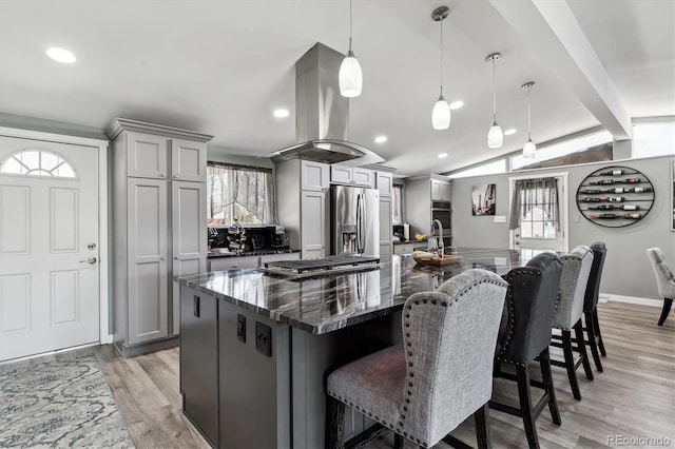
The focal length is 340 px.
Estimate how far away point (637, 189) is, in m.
4.93
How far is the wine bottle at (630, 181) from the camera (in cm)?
500.8
